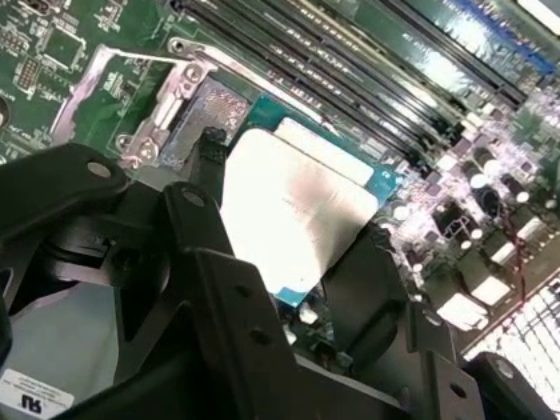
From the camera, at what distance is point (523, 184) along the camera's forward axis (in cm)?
28.3

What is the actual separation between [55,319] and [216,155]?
0.150m

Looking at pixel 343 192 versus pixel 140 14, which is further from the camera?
pixel 140 14

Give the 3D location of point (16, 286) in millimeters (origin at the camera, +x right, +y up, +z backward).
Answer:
(-45, -13, -88)

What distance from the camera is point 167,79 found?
0.247m

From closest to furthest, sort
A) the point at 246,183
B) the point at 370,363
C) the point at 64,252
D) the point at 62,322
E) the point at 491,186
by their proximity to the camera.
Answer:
the point at 64,252
the point at 370,363
the point at 246,183
the point at 62,322
the point at 491,186

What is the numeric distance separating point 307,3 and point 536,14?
0.312 ft

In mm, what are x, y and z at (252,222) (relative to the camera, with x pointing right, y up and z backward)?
(-8, -3, -147)

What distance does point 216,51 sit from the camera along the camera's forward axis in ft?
0.807

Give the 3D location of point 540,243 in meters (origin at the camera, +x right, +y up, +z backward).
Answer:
(0.135, -0.018, -0.281)

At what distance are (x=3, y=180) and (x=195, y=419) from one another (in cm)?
5.1

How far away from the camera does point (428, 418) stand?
0.082m

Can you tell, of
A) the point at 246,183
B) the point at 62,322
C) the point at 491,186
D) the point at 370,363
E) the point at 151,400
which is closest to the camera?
the point at 151,400

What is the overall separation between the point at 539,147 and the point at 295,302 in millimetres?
177

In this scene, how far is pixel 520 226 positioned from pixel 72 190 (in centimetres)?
24.7

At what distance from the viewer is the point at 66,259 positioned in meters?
0.097

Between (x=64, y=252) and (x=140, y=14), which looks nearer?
(x=64, y=252)

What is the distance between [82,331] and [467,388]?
0.644 feet

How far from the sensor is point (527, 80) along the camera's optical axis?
258mm

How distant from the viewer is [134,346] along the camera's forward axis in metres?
0.097

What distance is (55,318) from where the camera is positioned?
238 millimetres

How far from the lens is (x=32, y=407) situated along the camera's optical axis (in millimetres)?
197

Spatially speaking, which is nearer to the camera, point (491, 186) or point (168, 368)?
point (168, 368)
